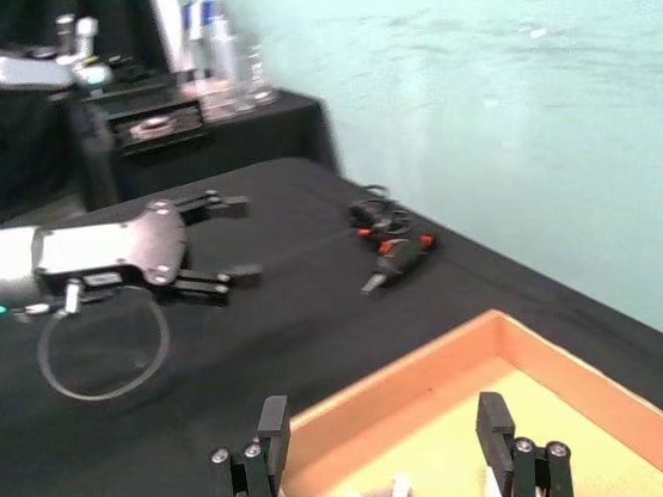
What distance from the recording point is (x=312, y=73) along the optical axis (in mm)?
1259

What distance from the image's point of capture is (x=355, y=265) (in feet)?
1.65

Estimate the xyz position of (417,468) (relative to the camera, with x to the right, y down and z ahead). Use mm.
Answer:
(53, 137, 290)

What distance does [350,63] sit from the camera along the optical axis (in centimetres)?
108.5

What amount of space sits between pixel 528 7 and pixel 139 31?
6.303ft

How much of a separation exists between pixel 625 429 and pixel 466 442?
9.6 centimetres

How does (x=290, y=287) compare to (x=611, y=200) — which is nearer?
(x=290, y=287)

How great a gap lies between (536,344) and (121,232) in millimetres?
309

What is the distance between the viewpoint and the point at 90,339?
1.429 ft

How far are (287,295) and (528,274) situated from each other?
0.778ft

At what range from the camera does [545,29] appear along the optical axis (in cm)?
64.1

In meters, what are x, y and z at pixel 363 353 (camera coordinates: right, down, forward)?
(0.027, 0.086, 0.386)

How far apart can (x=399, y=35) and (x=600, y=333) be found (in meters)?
0.73

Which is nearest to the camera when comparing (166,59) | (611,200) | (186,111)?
(611,200)

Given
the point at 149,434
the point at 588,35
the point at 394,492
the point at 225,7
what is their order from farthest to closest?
the point at 225,7
the point at 588,35
the point at 149,434
the point at 394,492

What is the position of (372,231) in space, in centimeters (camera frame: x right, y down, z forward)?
(4.3, -1.8, 49.7)

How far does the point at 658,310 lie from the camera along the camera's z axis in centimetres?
63.4

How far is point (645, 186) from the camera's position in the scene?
23.35 inches

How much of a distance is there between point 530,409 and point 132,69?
4.334 ft

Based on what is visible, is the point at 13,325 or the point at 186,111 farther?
the point at 186,111

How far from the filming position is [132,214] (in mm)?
679

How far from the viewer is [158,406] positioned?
0.36 meters

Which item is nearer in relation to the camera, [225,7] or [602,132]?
[602,132]
